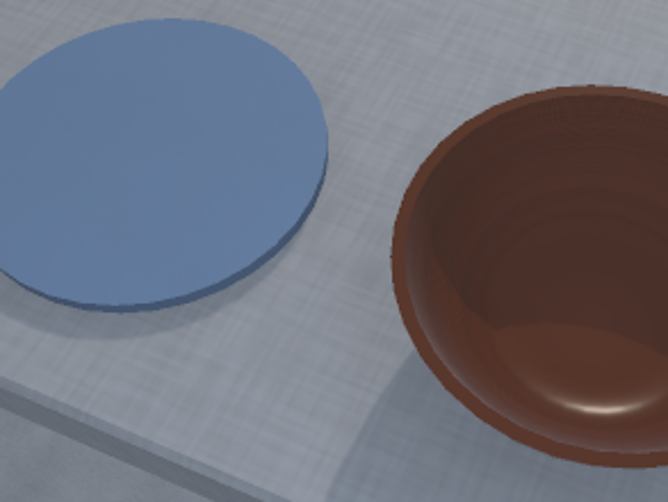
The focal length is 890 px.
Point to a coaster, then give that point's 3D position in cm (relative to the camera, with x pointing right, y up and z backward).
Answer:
(144, 165), at (-4.8, 2.2, -24.3)

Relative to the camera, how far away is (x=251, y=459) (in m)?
0.20

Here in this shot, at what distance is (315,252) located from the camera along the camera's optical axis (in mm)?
228

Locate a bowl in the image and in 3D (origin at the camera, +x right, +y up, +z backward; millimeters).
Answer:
(612,277), at (68, -6, -211)

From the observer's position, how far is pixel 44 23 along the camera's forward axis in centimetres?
27.9

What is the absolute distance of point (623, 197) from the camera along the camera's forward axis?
0.22m

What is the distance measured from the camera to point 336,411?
0.20 metres
